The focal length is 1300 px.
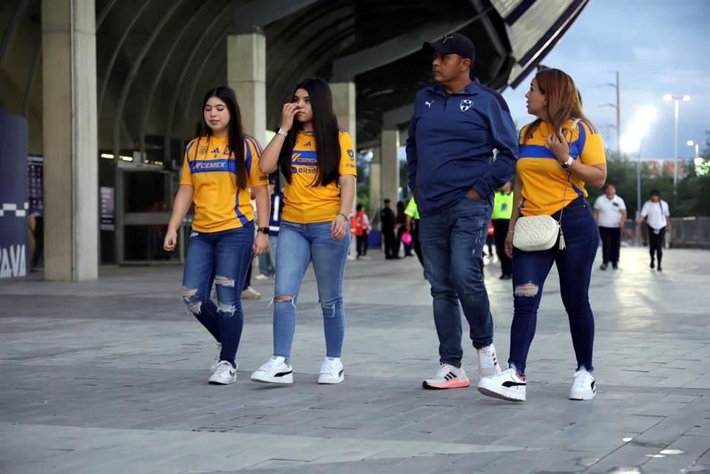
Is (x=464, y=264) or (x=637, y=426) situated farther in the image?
(x=464, y=264)

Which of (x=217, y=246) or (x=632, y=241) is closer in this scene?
(x=217, y=246)

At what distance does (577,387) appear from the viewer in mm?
6645

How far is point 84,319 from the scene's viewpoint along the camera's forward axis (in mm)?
12266

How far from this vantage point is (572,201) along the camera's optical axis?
6.72 meters

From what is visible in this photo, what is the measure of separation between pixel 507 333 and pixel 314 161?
3775mm

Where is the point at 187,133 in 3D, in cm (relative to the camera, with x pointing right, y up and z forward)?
(-425, 262, 3306)

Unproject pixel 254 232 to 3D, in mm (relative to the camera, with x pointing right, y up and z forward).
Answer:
(-622, 30, 8078)

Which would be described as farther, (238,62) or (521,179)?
(238,62)

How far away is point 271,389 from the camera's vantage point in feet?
23.5

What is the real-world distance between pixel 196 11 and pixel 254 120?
192 inches

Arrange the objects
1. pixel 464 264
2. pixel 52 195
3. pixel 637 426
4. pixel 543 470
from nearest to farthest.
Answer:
1. pixel 543 470
2. pixel 637 426
3. pixel 464 264
4. pixel 52 195

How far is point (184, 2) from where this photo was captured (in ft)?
95.3

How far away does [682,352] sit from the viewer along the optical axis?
9.10 meters

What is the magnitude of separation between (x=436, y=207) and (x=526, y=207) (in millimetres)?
500

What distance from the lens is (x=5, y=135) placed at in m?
21.3

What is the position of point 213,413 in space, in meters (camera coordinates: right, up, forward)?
(-0.68, -0.85, 6.27)

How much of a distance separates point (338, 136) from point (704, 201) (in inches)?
2622

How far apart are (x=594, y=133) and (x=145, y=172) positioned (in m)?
23.7

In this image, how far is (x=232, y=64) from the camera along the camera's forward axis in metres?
26.3

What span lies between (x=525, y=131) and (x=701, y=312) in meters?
6.94

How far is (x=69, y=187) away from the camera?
19891 millimetres

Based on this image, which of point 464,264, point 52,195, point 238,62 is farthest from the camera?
point 238,62
